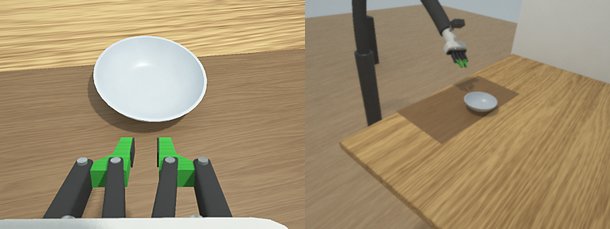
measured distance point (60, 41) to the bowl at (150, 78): 13.0 cm
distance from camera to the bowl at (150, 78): 31.4 cm
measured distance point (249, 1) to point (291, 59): 14.1 cm
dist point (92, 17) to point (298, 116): 30.4 cm
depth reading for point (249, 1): 43.9 cm
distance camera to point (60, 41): 34.2 cm
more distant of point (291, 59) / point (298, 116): point (291, 59)
